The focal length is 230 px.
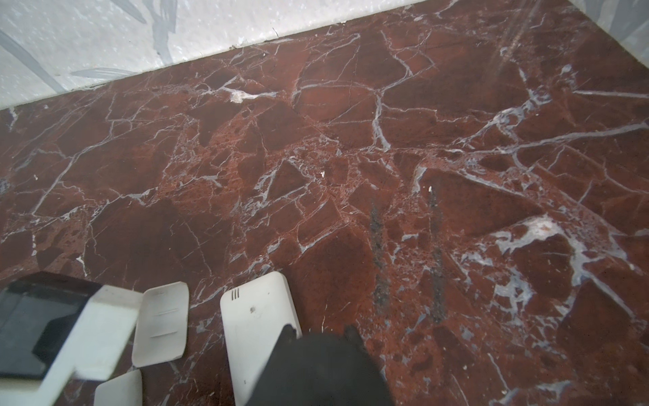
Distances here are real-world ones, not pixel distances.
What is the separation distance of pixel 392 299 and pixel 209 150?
0.810ft

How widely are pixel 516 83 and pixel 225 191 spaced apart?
0.332 meters

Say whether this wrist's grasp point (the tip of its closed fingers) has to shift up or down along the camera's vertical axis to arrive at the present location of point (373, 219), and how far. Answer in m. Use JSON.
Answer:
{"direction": "up", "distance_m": 0.037}

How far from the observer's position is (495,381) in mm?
150

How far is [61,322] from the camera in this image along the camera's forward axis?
9.0 cm

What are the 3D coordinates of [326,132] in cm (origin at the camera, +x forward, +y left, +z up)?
(25.7, -1.1, 7.5)

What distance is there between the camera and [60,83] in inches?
15.56

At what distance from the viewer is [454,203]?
20.3cm

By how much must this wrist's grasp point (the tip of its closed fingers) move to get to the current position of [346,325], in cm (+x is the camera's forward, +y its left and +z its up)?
(8.1, -2.5, -3.7)

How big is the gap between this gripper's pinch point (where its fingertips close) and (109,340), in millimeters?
87

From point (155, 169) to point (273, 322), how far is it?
226 mm

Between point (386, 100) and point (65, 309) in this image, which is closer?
point (65, 309)

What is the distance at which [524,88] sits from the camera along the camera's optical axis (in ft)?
0.797

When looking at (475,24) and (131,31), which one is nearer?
(475,24)

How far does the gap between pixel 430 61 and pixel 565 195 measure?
0.628ft

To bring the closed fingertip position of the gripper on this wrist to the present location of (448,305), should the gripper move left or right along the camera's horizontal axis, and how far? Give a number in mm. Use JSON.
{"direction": "right", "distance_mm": 101}

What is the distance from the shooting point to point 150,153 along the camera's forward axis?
28.4cm

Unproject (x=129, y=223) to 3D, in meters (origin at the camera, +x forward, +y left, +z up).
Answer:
(0.245, 0.200, -0.019)

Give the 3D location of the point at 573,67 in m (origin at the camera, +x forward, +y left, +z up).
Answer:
(0.244, -0.275, 0.137)

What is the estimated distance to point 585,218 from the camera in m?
0.183

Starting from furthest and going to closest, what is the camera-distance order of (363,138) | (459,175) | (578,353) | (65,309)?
(363,138), (459,175), (578,353), (65,309)

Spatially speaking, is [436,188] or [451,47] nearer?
[436,188]

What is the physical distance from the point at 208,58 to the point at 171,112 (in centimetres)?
10.8

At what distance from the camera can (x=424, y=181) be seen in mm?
215

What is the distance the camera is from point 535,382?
0.483ft

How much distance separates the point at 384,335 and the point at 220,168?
0.731 ft

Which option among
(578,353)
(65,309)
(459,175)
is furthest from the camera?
(459,175)
